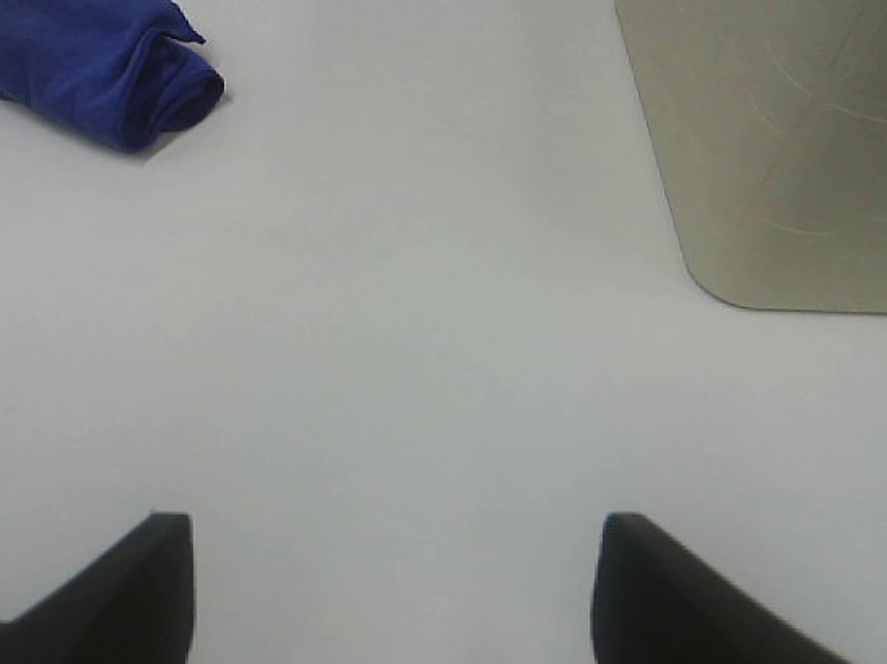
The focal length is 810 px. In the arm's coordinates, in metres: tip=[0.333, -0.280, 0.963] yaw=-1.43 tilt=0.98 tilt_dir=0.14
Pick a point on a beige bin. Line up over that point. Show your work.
Beige bin: pixel (798, 195)
Spot straight below the gripper: below the picture
Gap right in the picture ≈ 0.166 m
Gap up in the picture ≈ 0.201 m
Picture right, in the arm's axes = (cos(yaw), sin(yaw)) = (cos(-1.43), sin(-1.43)) = (0.140, -0.990)
Picture up, in the arm's axes = (-sin(yaw), cos(yaw)) = (0.990, 0.140)
Move = gap right × picture right + gap up × picture up = 0.166 × (0.140, -0.990) + 0.201 × (0.990, 0.140) = (0.222, -0.136) m
Goal = tip + move = (0.333, -0.280) + (0.222, -0.136) = (0.555, -0.416) m
Length of the move = √(0.222² + (-0.136)²) = 0.260 m
Lined up to begin with (within 0.02 m)? 0.260 ≥ 0.02, so no
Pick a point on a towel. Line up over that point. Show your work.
Towel: pixel (98, 65)
Spot straight below the gripper: below the picture
Gap right in the picture ≈ -0.163 m
Gap up in the picture ≈ 0.365 m
Picture right, in the arm's axes = (cos(yaw), sin(yaw)) = (cos(-1.43), sin(-1.43)) = (0.140, -0.990)
Picture up, in the arm's axes = (-sin(yaw), cos(yaw)) = (0.990, 0.140)
Move = gap right × picture right + gap up × picture up = -0.163 × (0.140, -0.990) + 0.365 × (0.990, 0.140) = (0.339, 0.212) m
Goal = tip + move = (0.333, -0.280) + (0.339, 0.212) = (0.672, -0.068) m
Length of the move = √(0.339² + 0.212²) = 0.400 m
Lined up to begin with (within 0.02 m)? 0.400 ≥ 0.02, so no
